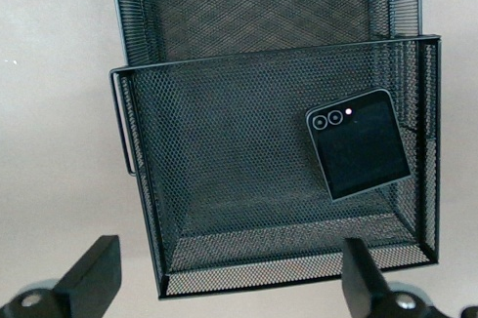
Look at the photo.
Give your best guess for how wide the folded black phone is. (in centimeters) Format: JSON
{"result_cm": 7.0}
